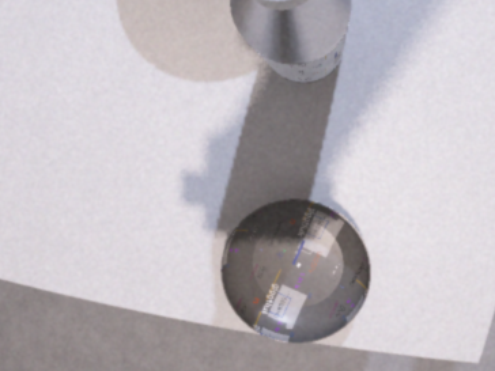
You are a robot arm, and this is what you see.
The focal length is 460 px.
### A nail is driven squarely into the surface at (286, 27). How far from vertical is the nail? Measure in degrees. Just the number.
67

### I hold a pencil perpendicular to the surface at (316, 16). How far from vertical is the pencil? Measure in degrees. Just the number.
67

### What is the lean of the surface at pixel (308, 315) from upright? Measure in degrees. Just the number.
56

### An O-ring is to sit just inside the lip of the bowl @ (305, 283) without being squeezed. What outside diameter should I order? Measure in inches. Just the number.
4.2

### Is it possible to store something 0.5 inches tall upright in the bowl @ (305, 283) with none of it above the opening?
Yes.

